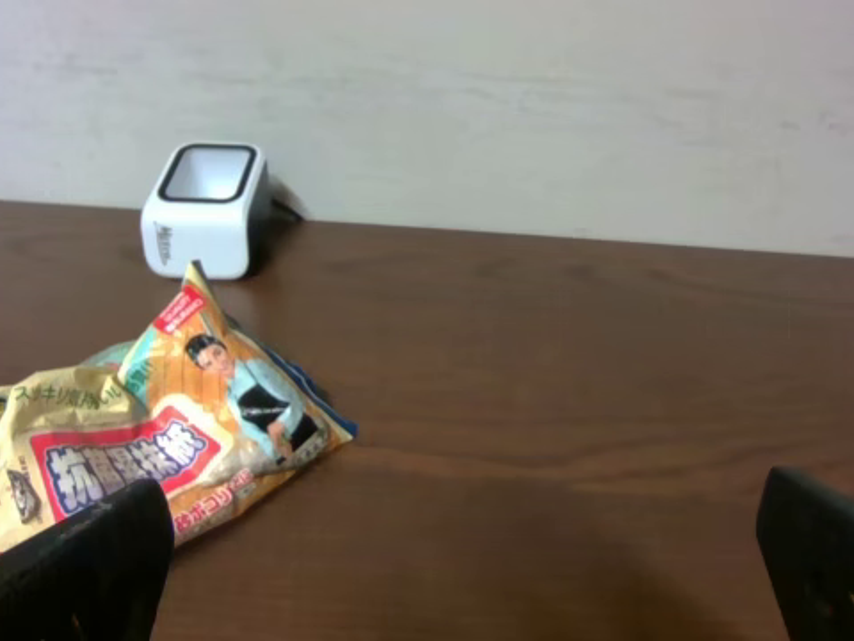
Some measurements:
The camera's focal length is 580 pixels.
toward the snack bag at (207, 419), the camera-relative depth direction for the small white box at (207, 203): closer
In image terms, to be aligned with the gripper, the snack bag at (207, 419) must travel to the right.
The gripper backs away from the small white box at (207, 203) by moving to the right.
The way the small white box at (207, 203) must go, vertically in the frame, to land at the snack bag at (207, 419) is down.
